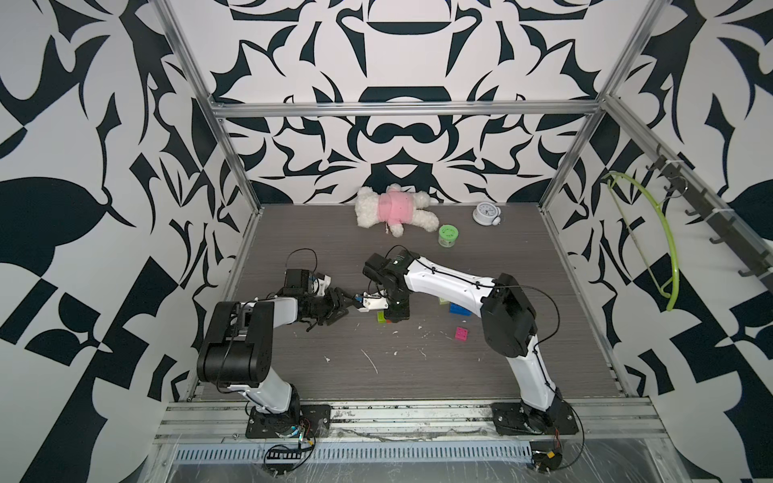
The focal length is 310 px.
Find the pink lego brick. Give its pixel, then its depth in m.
(461, 333), 0.879 m
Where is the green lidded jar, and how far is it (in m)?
(447, 234), 1.079 m
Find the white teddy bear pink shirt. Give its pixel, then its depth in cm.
(394, 207), 109.8 cm
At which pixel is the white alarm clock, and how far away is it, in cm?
(486, 213), 116.0 cm
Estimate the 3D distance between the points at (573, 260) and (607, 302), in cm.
21.2
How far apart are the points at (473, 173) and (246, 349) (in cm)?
98.1
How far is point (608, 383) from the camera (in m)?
0.821
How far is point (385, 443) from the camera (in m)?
0.726
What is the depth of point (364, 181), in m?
1.191
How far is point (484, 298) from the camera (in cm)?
53.3
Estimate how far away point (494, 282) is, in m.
0.553
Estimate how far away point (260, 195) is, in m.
1.237
